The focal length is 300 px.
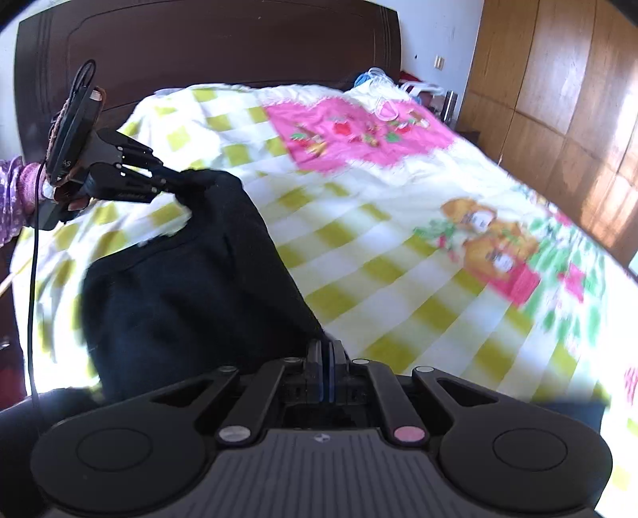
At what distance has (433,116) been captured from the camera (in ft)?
3.475

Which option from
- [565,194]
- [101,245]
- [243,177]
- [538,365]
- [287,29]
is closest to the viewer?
[538,365]

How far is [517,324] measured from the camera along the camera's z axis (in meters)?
0.403

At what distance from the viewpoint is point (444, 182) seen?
2.473ft

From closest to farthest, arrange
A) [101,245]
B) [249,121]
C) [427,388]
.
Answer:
[427,388] → [101,245] → [249,121]

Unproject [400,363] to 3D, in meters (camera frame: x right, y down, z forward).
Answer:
(0.096, 0.105, 0.339)

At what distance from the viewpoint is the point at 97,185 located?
202 millimetres

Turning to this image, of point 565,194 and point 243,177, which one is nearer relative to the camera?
point 243,177

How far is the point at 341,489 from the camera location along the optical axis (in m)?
0.041

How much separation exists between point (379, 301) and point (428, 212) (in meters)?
0.311

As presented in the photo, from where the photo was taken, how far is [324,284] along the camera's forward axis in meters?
0.423

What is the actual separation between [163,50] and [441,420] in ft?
3.344

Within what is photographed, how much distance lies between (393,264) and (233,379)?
421mm

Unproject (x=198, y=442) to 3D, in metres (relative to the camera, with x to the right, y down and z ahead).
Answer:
(-0.025, 0.034, 0.050)

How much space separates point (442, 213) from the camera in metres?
0.622

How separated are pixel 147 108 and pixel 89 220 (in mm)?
334

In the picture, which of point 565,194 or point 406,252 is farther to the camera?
point 565,194

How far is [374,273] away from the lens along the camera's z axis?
45.4cm

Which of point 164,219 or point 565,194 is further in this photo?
point 565,194

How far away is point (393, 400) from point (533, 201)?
106.5 centimetres

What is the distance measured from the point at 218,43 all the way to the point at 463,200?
879 millimetres

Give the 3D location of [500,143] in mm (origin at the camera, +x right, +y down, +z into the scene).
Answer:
(1305, -965, 1720)

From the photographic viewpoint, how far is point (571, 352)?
1.191 feet
